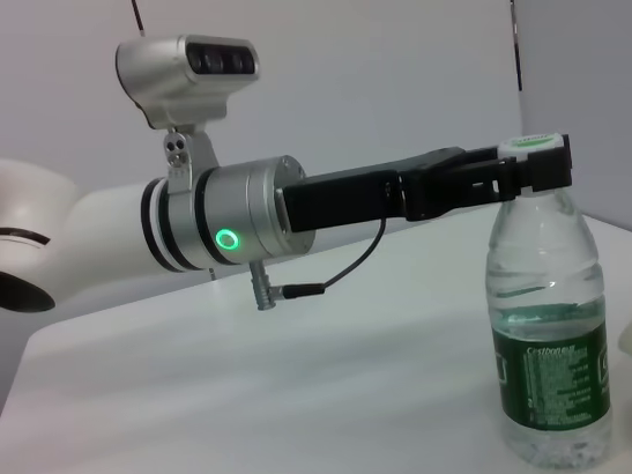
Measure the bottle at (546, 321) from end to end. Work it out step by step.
Actual size ≈ 15.3 cm
Opposite edges: (539, 188), (555, 468)
Size in pixels = sqrt((555 - 539)^2 + (468 - 188)^2) = 280 px
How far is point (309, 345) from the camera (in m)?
0.59
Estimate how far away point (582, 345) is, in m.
0.35
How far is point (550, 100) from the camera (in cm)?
77.6
